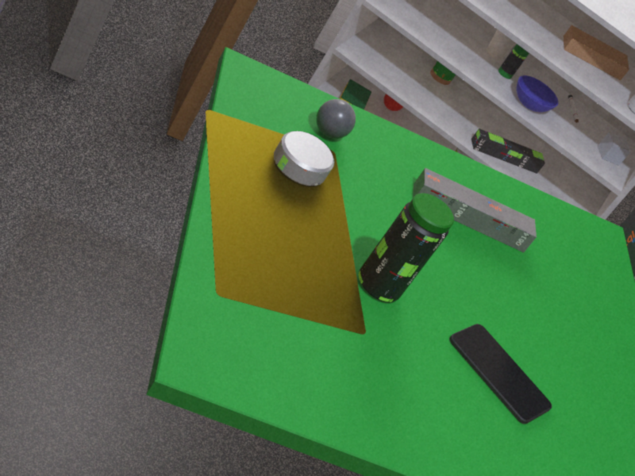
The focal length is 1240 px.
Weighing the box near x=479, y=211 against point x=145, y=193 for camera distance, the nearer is the box near x=479, y=211.
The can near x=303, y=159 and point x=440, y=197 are 0.24 m apart.
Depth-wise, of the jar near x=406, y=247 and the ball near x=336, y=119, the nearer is the jar.
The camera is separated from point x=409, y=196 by 1.90 m.
